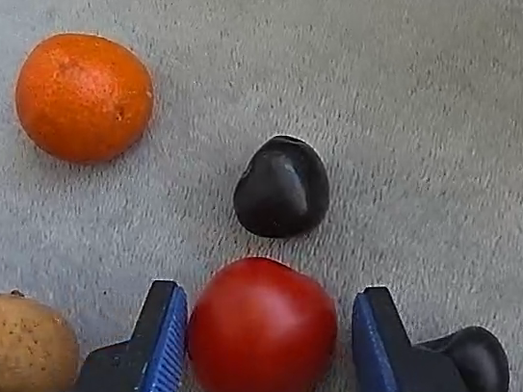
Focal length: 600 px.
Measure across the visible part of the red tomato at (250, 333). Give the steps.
Real size ~ 3.0 cm
Edges: (195, 305), (326, 371)
Apparent size = sqrt((326 - 195)**2 + (371 - 305)**2) = 147 px
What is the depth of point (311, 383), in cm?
11.6
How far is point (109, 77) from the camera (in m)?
0.142
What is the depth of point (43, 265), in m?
0.146
